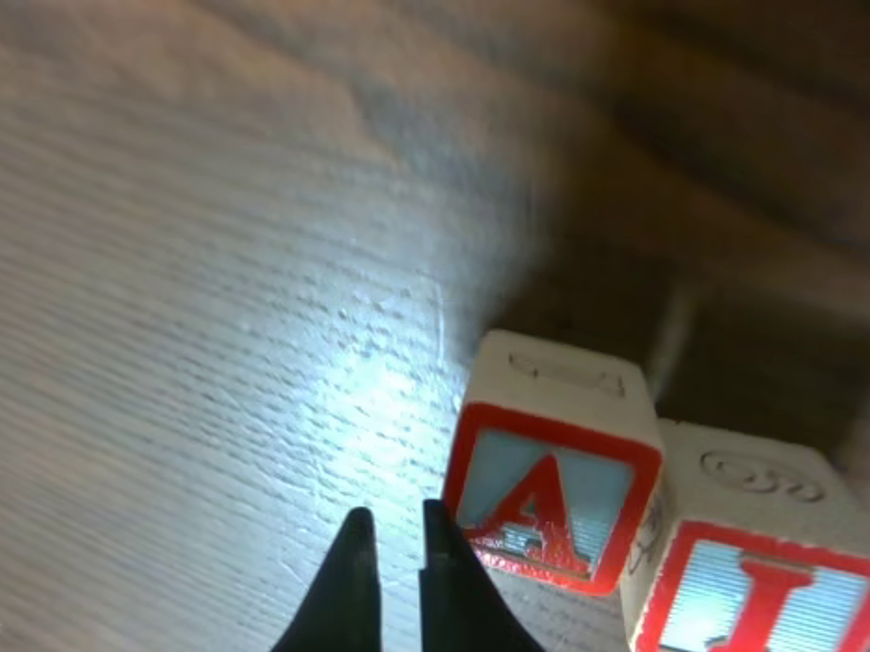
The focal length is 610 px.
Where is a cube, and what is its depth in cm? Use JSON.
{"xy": [557, 449], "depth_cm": 8.9}
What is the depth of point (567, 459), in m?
0.089
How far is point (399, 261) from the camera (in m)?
0.117
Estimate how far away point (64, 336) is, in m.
0.145
